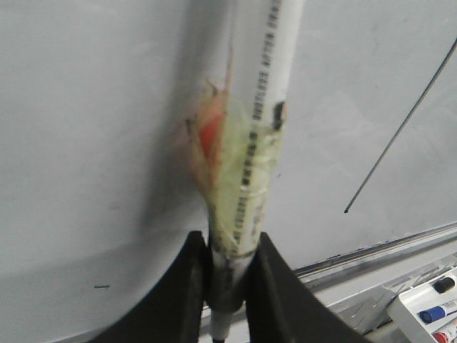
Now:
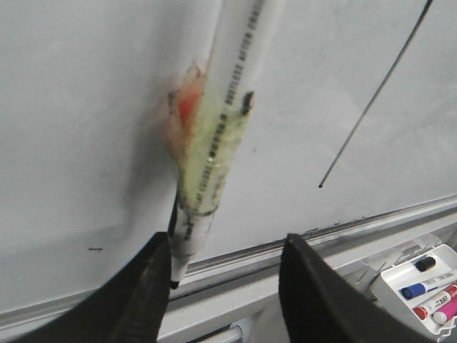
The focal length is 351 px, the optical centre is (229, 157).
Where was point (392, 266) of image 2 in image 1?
[410, 287]
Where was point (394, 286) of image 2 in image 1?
[412, 308]
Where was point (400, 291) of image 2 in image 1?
[418, 314]
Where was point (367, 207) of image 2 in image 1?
[392, 231]
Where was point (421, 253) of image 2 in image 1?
[440, 273]
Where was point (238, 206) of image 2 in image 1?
hidden
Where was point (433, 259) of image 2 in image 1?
[452, 280]
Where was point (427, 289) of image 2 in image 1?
[447, 313]
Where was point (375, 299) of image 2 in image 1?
[390, 321]
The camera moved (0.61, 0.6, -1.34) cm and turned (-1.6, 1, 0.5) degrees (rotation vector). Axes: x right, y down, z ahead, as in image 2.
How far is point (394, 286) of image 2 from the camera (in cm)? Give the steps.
Same point in image 1: (412, 308)
Lens distortion: small
Corrected for the turn = (412, 308) rotated by (1.6, -1, -0.5) degrees = (403, 294)
Parallax in x = 403 − 394 = 9 px, too small to triangulate
Depth by eye ≈ 45.5 cm
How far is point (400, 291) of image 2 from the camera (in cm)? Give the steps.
Same point in image 1: (418, 314)
Lens distortion: small
Corrected for the turn = (418, 314) rotated by (1.6, -1, -0.5) degrees = (409, 299)
Parallax in x = 409 − 400 = 9 px, too small to triangulate
Depth by eye ≈ 45.0 cm
